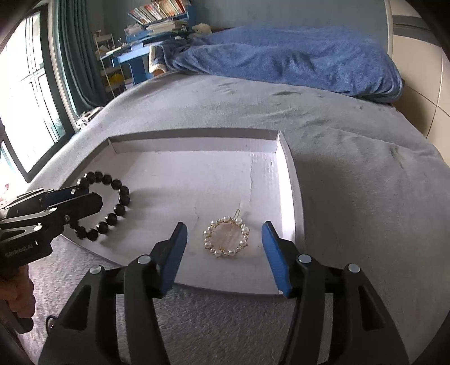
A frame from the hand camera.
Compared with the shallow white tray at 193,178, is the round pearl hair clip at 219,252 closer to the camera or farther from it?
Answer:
closer
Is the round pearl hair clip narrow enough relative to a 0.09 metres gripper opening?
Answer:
yes
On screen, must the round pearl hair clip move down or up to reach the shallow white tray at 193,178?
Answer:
up
